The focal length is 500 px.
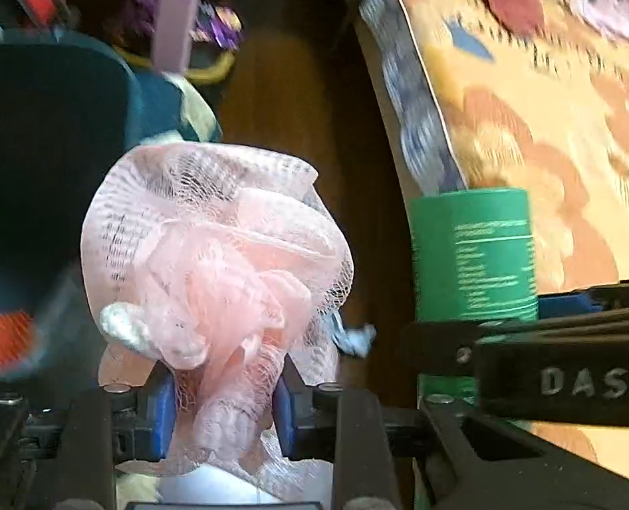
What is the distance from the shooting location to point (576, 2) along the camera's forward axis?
1.451m

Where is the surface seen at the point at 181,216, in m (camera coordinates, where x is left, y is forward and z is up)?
(0.037, 0.135, 0.011)

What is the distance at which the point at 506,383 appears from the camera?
100 mm

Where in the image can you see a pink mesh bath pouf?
[223,262]

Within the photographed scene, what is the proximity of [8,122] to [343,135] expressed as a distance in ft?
3.419

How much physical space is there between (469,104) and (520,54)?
0.370 m

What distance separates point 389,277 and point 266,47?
2.540 ft

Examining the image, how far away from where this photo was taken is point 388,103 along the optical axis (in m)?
1.066

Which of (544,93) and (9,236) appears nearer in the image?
(9,236)

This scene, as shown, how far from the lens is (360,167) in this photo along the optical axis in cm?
123.8

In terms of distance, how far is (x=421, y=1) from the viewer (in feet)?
3.337

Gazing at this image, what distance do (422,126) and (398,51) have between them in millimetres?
235

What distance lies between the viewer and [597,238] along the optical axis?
78.6 cm

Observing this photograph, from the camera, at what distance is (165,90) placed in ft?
2.140

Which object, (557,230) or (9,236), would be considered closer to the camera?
(9,236)

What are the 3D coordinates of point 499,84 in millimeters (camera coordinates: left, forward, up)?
(-386, 926, 337)

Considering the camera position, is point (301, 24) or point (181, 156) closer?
point (181, 156)

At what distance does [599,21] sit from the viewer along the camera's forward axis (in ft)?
4.796
